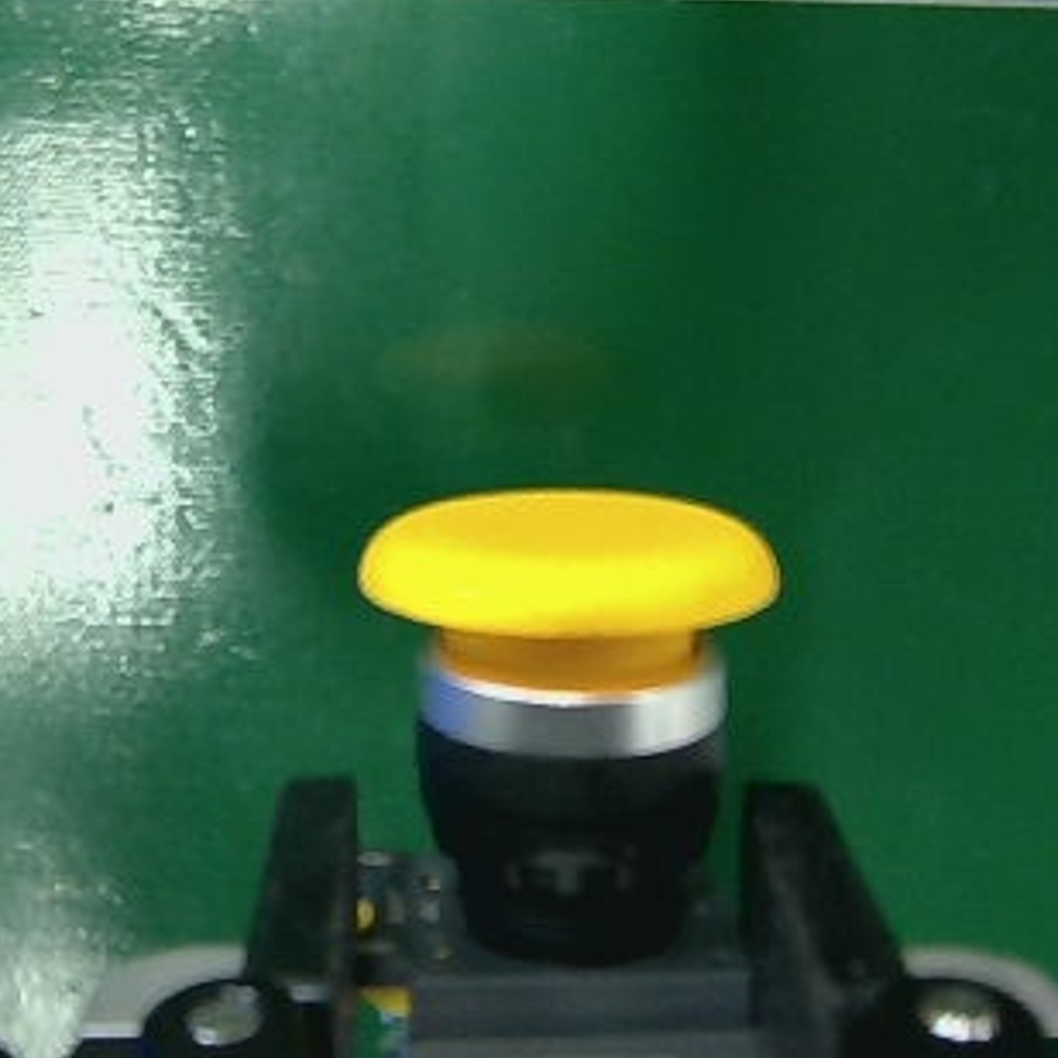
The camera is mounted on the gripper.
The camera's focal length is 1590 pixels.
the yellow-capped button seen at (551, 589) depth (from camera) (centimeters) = 15.0
